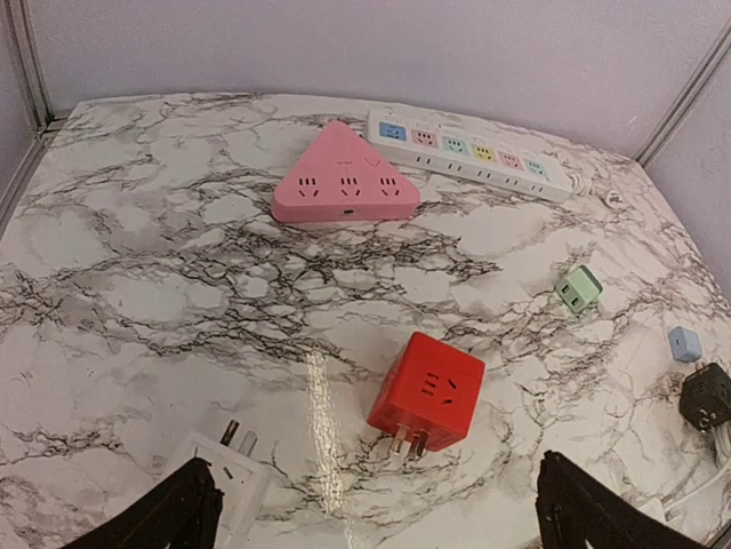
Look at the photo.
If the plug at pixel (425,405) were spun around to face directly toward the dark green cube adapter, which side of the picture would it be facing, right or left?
right
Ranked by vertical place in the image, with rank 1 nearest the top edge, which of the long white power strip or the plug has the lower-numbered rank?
the long white power strip
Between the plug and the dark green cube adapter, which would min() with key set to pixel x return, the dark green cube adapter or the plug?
the plug
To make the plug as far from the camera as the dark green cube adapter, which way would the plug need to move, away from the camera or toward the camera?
away from the camera
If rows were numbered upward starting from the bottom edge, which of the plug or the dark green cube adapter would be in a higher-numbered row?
the dark green cube adapter
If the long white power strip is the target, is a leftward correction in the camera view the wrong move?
yes
